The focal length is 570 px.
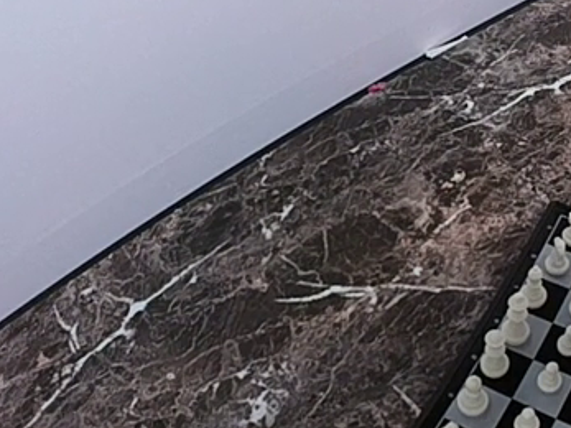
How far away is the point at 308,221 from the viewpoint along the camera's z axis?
50.1 centimetres

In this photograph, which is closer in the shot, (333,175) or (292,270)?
(292,270)

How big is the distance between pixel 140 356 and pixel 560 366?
32.2cm

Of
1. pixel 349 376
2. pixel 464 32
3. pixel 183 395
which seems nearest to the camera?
pixel 349 376

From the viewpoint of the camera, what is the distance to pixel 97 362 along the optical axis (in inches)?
17.97

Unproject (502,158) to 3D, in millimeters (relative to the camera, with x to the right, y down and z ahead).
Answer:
(197, -51, 488)

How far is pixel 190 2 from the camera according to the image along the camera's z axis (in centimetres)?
49.7

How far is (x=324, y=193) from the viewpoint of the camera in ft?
1.710

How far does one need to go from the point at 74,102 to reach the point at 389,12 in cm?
35.9

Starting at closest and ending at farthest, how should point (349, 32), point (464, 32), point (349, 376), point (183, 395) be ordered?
point (349, 376) → point (183, 395) → point (349, 32) → point (464, 32)

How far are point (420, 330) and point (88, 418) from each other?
10.72 inches

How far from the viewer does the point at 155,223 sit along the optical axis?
0.559 meters

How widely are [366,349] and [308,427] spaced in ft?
0.231

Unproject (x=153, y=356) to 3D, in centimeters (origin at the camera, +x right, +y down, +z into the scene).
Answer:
(-10.9, 11.5, 44.6)

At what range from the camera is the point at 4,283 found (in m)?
0.538

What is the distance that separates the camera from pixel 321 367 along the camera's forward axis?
0.396 meters

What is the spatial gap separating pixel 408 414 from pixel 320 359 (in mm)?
79

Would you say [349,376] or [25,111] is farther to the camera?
[25,111]

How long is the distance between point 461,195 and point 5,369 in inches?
17.69

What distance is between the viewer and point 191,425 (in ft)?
1.285

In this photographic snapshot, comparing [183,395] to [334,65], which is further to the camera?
[334,65]

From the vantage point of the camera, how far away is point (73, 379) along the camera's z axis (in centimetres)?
45.1

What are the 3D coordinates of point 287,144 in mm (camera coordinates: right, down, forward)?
(1, -73, 587)
